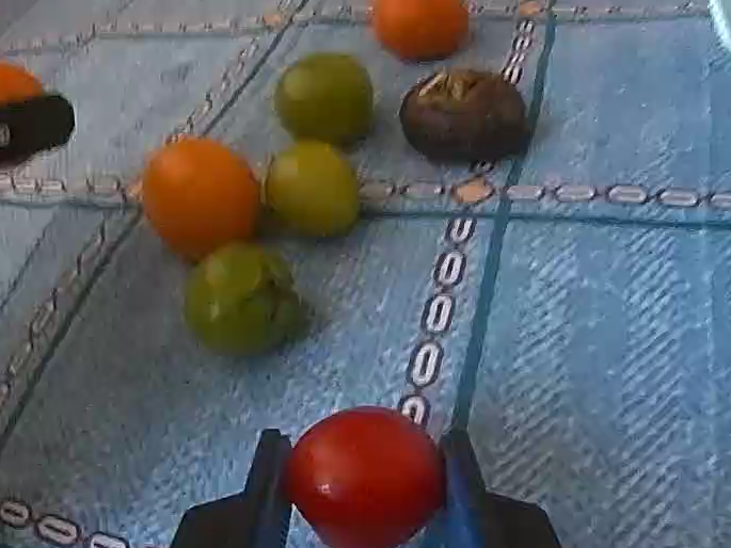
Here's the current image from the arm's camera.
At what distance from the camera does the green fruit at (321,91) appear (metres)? That's 0.213m.
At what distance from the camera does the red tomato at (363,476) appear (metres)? That's 0.106m.
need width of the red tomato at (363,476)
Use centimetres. About 2.6cm across.
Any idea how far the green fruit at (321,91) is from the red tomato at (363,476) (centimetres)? 14.6cm
